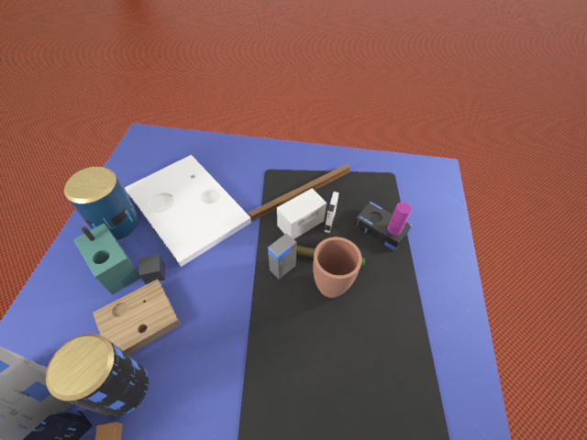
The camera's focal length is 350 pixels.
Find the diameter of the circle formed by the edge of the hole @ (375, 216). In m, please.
0.023
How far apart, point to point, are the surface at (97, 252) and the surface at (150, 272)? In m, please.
0.080
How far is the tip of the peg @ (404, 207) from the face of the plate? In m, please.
0.058
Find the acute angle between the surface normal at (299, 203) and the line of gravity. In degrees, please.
0
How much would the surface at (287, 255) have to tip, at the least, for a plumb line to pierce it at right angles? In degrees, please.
89
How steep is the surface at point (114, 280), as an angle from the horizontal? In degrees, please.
90
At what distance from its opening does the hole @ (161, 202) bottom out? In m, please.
0.006
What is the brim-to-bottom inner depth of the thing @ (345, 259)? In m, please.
0.086
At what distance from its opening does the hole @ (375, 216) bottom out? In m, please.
0.003
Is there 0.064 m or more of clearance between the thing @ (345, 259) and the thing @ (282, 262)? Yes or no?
No.
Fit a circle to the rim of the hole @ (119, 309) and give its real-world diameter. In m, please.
0.021
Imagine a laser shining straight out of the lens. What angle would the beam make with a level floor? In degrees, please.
54
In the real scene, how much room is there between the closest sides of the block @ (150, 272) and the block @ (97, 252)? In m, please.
0.006
